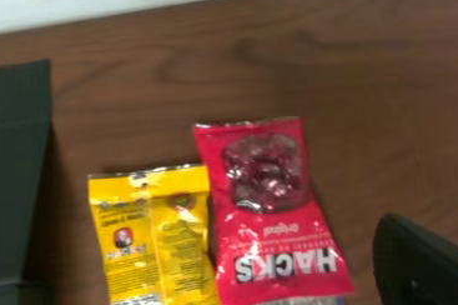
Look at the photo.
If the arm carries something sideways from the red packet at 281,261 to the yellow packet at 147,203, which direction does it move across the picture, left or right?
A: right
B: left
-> B: left
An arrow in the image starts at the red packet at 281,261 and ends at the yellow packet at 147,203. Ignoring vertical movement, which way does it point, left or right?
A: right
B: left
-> B: left
